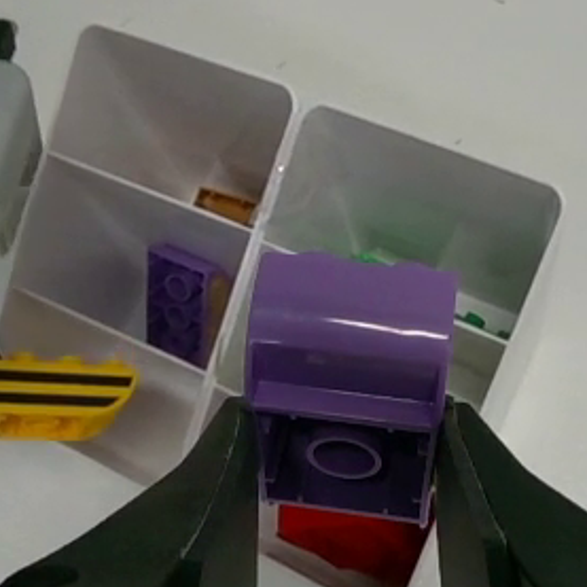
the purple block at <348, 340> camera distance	0.126 m
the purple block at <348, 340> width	0.032 m
